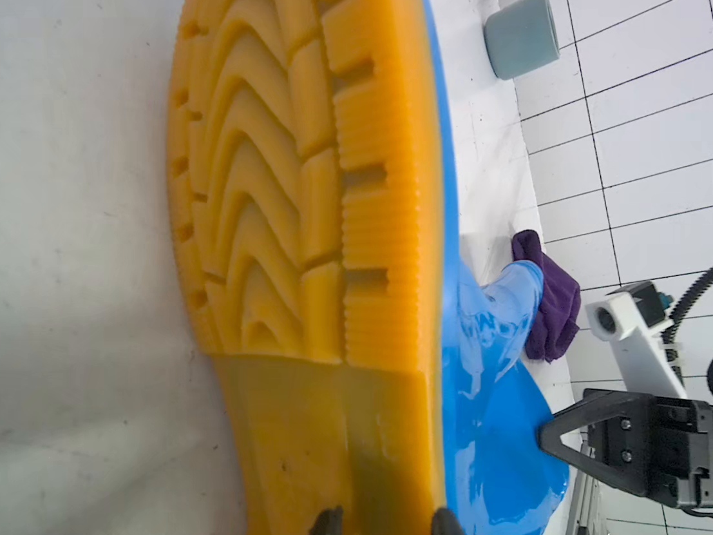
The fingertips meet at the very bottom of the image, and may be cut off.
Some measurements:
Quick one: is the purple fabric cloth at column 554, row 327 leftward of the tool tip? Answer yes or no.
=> no
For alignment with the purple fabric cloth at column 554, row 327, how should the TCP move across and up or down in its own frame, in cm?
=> Go 20.1 cm to the right and 16.4 cm down.
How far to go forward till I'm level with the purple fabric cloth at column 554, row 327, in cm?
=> Still 33.3 cm.
